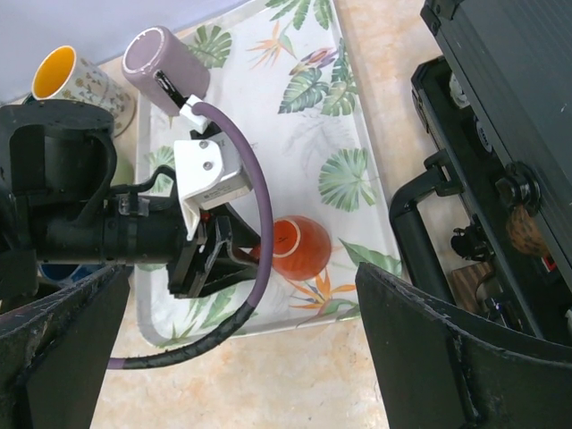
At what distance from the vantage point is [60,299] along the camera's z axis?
0.316ft

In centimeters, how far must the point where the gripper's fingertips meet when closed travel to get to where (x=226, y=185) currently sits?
11.1

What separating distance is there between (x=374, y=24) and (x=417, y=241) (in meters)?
0.282

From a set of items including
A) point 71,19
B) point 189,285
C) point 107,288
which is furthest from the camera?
point 71,19

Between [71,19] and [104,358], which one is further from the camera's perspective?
[71,19]

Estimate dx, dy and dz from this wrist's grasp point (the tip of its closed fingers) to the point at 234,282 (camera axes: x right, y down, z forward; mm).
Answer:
(-31, 42, 210)

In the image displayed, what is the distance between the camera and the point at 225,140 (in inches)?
10.02

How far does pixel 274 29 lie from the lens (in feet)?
1.715

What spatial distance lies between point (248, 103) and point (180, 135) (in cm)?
10.8

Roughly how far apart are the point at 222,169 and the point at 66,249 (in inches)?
5.25

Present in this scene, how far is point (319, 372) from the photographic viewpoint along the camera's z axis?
36.7 centimetres

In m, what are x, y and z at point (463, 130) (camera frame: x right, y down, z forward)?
(0.146, -0.069, 0.333)

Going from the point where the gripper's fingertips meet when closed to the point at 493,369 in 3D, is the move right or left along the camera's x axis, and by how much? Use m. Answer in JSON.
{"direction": "right", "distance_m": 0.054}

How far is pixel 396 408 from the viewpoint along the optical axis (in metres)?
0.113

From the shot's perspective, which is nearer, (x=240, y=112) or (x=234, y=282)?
(x=234, y=282)

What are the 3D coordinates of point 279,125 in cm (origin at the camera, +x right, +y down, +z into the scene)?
(-0.9, -10.7, 46.6)

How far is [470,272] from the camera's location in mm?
321

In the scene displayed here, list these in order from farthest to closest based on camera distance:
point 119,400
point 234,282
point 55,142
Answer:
point 119,400 → point 234,282 → point 55,142

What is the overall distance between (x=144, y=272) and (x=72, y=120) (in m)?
0.274

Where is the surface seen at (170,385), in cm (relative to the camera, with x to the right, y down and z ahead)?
(-13.0, 19.2, 42.0)

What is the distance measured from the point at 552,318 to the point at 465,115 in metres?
0.167

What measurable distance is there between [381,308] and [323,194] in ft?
0.974

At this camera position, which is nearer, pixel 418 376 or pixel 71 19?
pixel 418 376

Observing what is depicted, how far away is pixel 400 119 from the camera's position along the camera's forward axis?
41.8 centimetres

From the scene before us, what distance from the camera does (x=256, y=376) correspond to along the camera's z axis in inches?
15.27

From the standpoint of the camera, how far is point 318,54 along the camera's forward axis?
1.572 feet

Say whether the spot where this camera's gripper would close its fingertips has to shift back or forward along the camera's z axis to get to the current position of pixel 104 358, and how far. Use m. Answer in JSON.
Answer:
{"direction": "back", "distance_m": 0.029}
